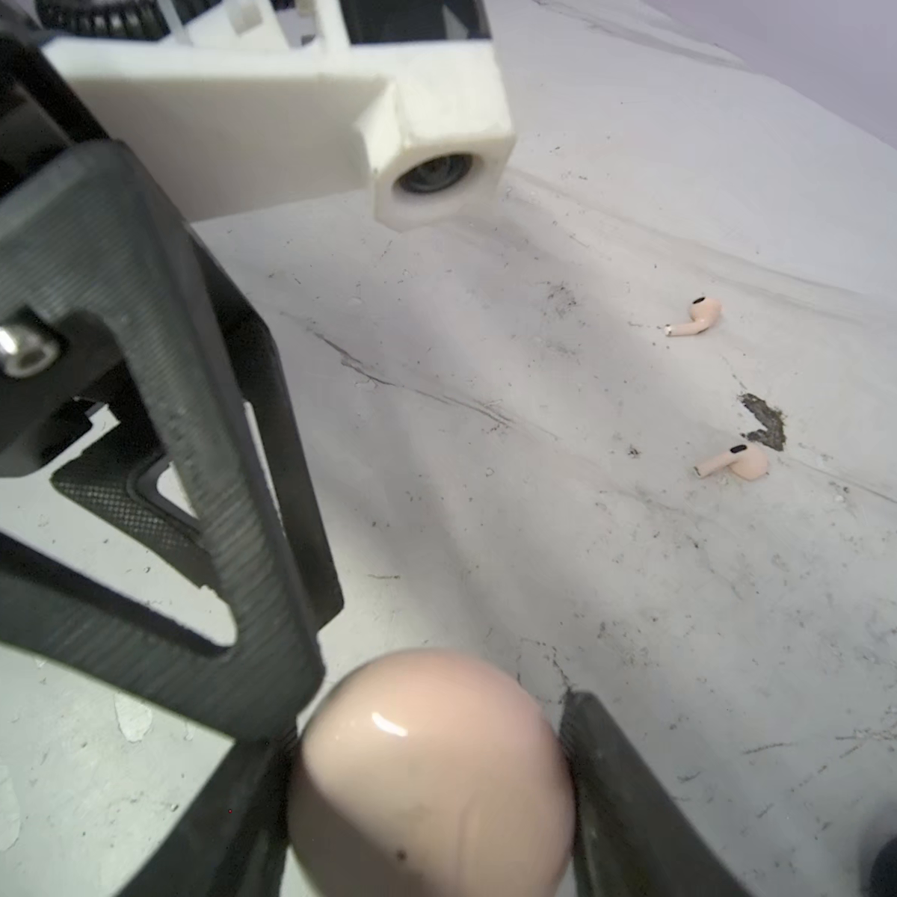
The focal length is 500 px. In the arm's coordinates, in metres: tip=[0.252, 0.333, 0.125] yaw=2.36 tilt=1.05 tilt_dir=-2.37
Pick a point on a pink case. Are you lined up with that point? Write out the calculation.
Pink case: pixel (430, 775)
Going straight down, the gripper lands at: (426, 725)
Gap right in the picture ≈ -0.001 m
Gap up in the picture ≈ -0.008 m
Picture right, in the arm's axes = (cos(yaw), sin(yaw)) = (cos(2.36), sin(2.36)) = (-0.710, 0.704)
Picture up, in the arm's axes = (-sin(yaw), cos(yaw)) = (-0.704, -0.710)
Move = gap right * picture right + gap up * picture up = -0.001 * (-0.710, 0.704) + (-0.008) * (-0.704, -0.710) = (0.006, 0.005) m
New position = tip + move = (0.252, 0.333) + (0.006, 0.005) = (0.258, 0.338) m
Distance to move = sqrt(0.006^2 + 0.005^2) = 0.008 m
Lined up (within 0.02 m)? 0.008 < 0.02, so yes
